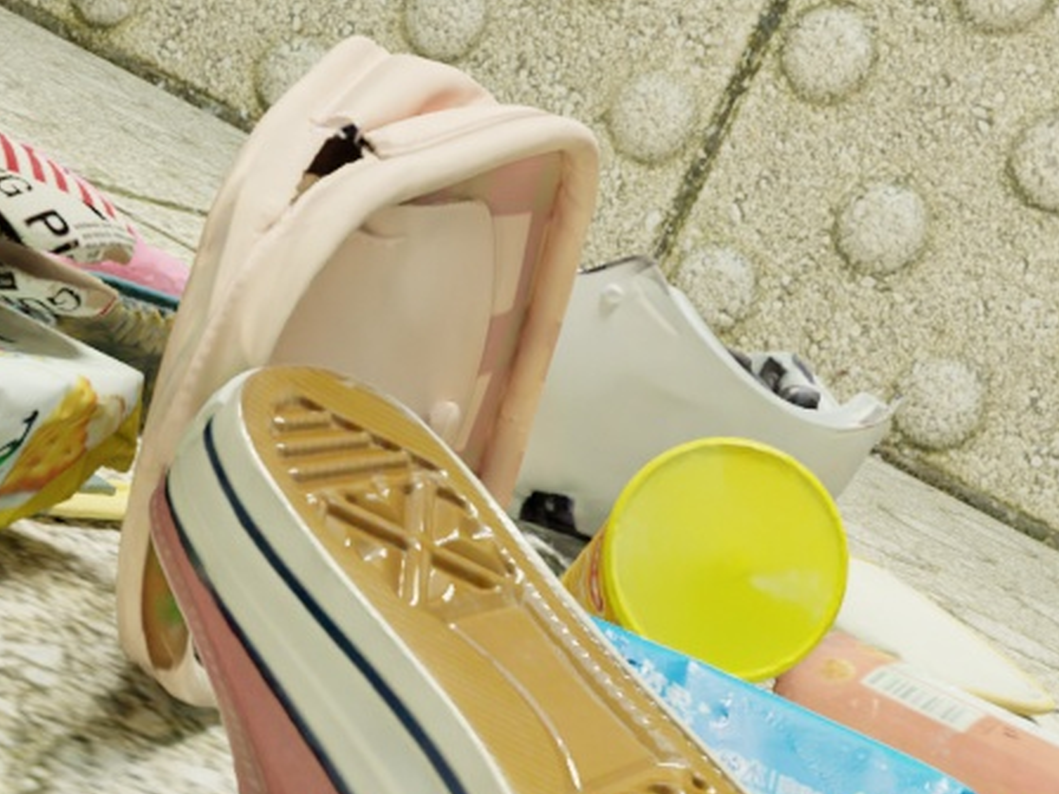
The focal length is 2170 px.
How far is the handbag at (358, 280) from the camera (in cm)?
62.6
